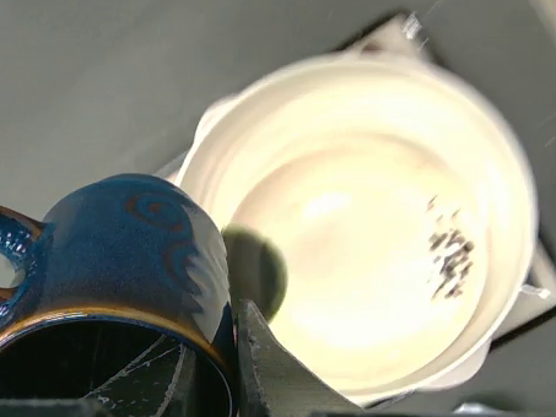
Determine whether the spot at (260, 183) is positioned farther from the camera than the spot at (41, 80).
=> No
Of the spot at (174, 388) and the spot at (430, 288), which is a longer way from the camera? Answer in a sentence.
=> Of the spot at (174, 388) and the spot at (430, 288), the more distant from the viewpoint is the spot at (430, 288).
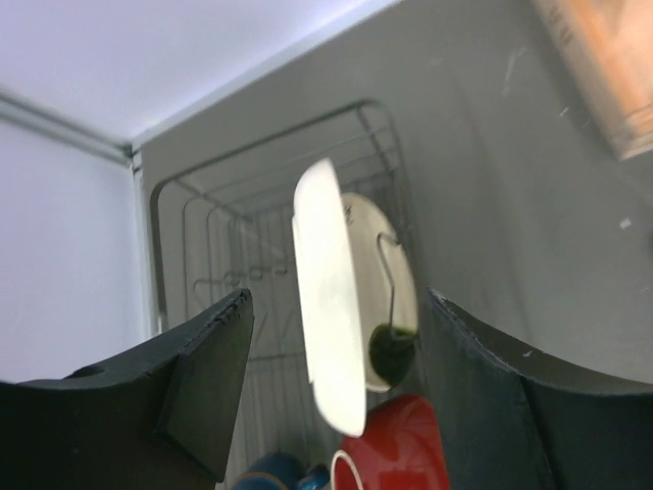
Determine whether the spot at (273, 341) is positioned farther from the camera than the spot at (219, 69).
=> No
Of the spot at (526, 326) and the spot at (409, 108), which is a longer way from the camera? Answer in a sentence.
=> Of the spot at (526, 326) and the spot at (409, 108), the more distant from the viewpoint is the spot at (409, 108).
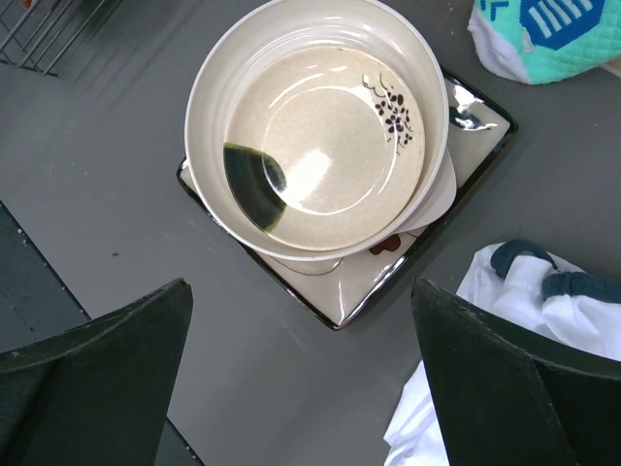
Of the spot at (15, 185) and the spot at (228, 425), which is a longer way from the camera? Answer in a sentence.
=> Of the spot at (15, 185) and the spot at (228, 425), the more distant from the viewpoint is the spot at (15, 185).
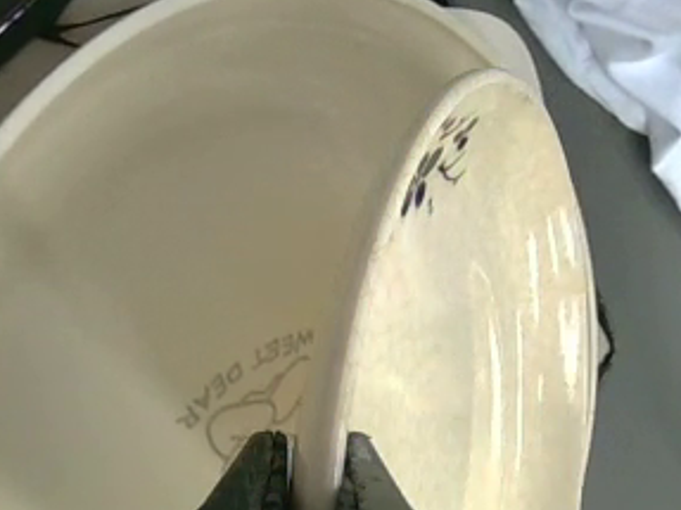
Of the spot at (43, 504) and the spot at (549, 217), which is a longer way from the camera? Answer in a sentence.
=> Of the spot at (43, 504) and the spot at (549, 217), the more distant from the viewpoint is the spot at (549, 217).
